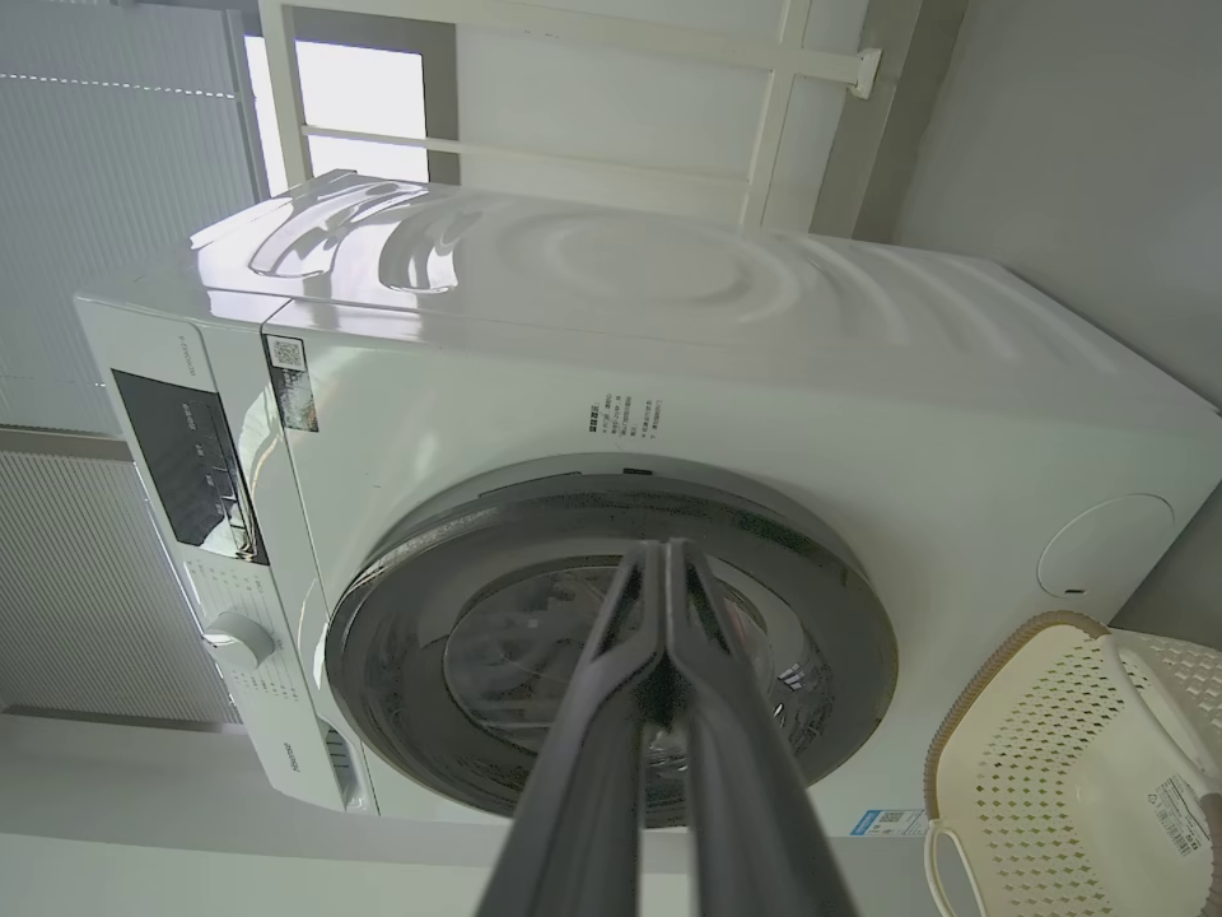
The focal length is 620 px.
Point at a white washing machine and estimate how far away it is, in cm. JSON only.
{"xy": [456, 383], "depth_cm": 40.5}
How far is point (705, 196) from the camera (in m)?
1.15
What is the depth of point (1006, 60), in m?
0.79
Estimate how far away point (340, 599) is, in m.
0.46
